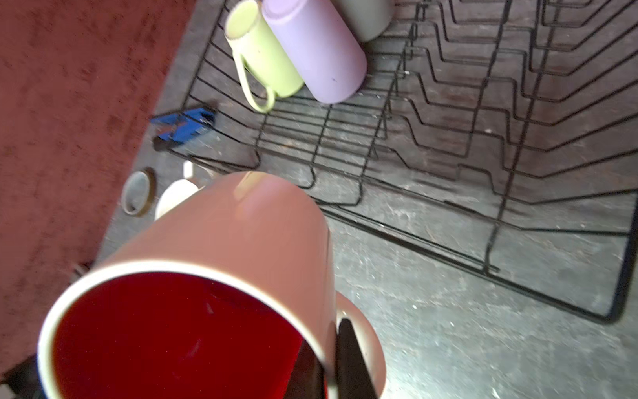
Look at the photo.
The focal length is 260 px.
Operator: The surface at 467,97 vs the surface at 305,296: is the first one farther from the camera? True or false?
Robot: true
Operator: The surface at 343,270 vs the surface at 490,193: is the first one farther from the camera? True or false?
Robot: true
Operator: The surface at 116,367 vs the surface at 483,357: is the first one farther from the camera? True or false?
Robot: false
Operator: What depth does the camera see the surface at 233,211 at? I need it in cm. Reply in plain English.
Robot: The camera sees the surface at 233,211 at a depth of 9 centimetres.
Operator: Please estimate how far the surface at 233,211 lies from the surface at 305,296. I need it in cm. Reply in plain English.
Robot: The surface at 233,211 and the surface at 305,296 sit about 3 centimetres from each other.
